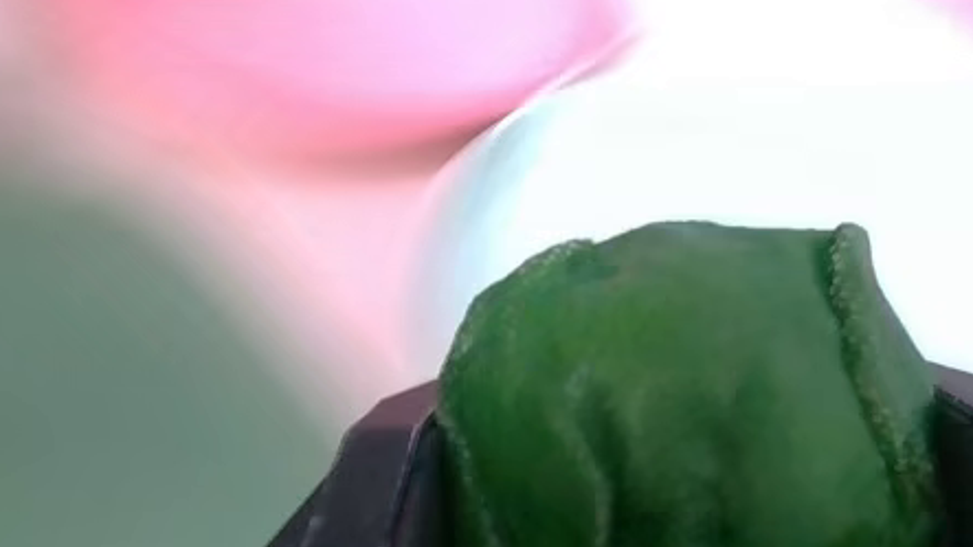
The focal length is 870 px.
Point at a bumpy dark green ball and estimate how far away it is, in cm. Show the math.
Position in the image: (686, 407)
Opposite edges: (456, 513), (927, 452)
Apparent size = sqrt((927 - 456)^2 + (513 - 452)^2) = 475 px
True size ≈ 4.1 cm
Depth = focal length * true size / apparent size = 870 * 4.1 / 475 = 7.5 cm
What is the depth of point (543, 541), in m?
0.07
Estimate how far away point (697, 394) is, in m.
0.07
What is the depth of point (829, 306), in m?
0.08
